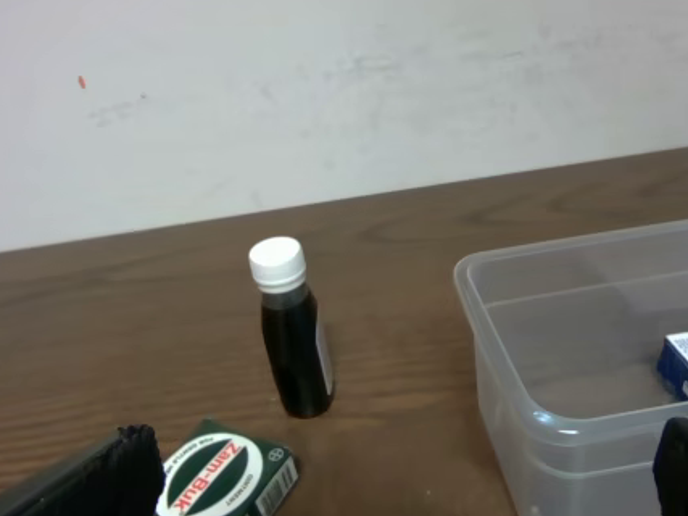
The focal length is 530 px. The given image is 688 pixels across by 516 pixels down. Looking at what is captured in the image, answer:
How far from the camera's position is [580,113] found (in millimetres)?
595

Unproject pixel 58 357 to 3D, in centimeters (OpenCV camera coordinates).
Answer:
(-22.8, 8.0, 44.1)

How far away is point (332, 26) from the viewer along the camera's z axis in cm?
54.0

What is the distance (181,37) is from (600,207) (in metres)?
0.462

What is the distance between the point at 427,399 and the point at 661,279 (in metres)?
0.168

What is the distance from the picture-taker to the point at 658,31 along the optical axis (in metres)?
0.553

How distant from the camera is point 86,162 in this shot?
23.16 inches

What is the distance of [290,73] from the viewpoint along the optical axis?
1.833ft

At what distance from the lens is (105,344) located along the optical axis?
44.9cm

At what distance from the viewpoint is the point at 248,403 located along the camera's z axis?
1.200 feet

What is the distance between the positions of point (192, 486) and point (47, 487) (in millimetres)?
232

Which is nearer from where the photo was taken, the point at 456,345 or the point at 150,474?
the point at 150,474

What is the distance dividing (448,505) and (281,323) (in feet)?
0.454

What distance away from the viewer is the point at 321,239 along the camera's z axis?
55.2 cm

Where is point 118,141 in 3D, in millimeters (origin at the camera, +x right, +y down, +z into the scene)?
(-237, -124, 580)

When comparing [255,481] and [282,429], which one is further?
[282,429]

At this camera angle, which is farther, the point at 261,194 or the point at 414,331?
the point at 261,194

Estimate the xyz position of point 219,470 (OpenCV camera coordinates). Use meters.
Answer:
(-0.066, 0.115, 0.289)

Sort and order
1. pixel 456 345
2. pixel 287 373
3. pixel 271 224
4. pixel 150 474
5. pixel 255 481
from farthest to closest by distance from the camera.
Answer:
pixel 271 224 → pixel 456 345 → pixel 287 373 → pixel 255 481 → pixel 150 474

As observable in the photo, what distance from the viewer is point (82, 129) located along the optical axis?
572 mm

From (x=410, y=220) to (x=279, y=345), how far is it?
0.929 ft

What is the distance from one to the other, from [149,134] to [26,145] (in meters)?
0.123

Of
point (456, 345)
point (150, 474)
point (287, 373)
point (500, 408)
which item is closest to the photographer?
point (150, 474)
